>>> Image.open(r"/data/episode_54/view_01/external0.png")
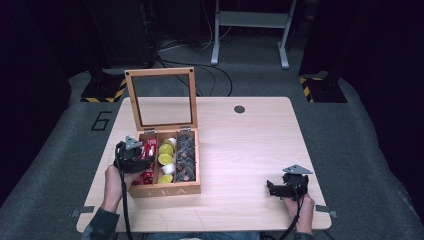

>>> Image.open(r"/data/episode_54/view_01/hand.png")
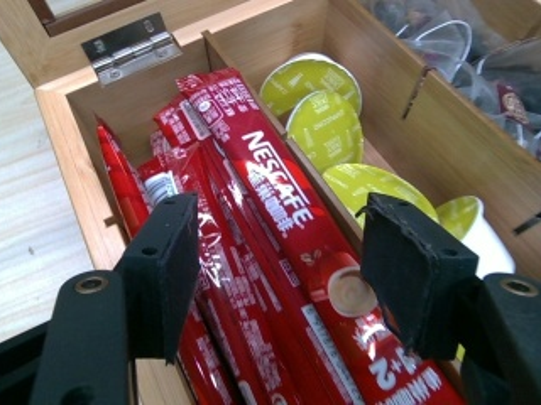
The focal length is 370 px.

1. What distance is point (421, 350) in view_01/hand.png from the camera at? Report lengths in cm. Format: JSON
{"value_cm": 7.4}
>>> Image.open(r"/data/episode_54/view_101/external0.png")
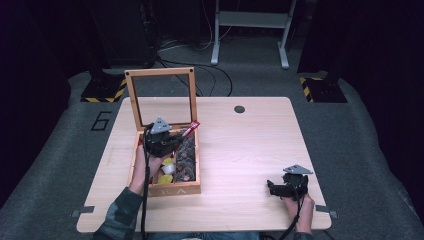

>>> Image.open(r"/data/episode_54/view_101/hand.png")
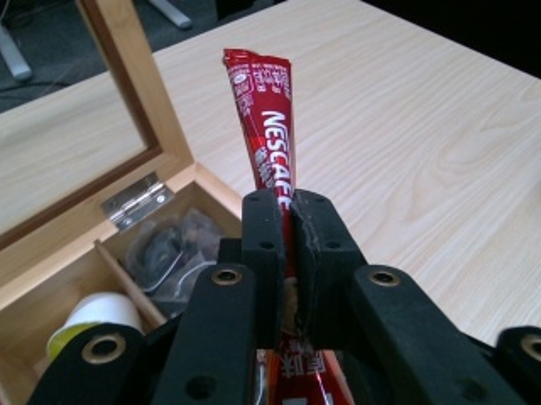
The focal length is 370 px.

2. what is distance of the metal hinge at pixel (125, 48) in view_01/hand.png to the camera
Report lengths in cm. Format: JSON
{"value_cm": 16.4}
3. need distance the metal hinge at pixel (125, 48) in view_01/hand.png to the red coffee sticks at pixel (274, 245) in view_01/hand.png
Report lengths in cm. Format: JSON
{"value_cm": 11.7}
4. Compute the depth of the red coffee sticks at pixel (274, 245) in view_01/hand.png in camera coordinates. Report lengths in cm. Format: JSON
{"value_cm": 12.1}
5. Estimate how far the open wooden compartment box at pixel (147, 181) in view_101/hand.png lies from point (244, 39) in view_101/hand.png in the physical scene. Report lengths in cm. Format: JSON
{"value_cm": 33.9}
